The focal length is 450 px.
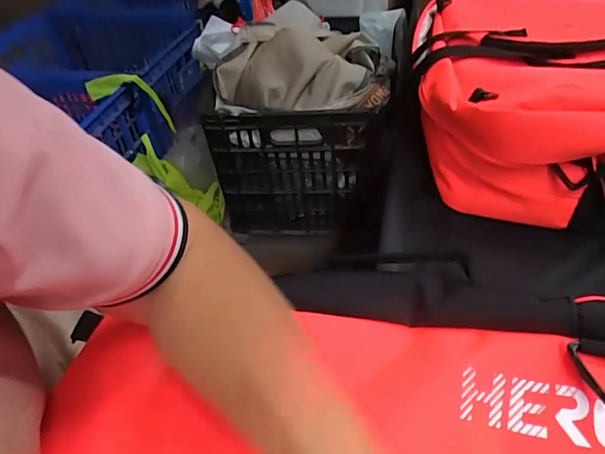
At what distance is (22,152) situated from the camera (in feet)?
0.66

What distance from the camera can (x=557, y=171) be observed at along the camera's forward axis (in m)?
0.39

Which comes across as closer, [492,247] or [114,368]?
[114,368]

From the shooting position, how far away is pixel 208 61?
2.822ft

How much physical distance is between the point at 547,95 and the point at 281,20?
0.55 metres

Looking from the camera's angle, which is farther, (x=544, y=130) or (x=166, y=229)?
(x=544, y=130)

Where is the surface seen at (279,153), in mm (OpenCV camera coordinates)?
(-40, -130, 795)

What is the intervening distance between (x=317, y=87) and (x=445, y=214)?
41.8 centimetres

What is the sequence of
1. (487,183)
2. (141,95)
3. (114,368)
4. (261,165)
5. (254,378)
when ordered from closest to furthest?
(254,378) → (114,368) → (487,183) → (261,165) → (141,95)

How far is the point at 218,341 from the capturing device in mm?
277

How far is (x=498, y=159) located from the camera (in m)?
0.40

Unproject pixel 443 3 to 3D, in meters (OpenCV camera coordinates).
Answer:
(0.187, -0.295, 0.583)

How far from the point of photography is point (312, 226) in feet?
3.00

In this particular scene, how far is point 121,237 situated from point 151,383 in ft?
0.43

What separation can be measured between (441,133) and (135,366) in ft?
1.14

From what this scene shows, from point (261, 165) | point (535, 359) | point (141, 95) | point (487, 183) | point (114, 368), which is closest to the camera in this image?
point (535, 359)

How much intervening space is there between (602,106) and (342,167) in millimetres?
503

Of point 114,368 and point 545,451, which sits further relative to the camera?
point 114,368

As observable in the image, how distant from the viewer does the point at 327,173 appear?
81.9cm

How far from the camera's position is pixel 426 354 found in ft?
1.01

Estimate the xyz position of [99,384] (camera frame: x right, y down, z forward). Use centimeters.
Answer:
(-14.2, 11.0, 32.6)

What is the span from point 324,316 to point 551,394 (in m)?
0.16

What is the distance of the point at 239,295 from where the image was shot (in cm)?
29.2
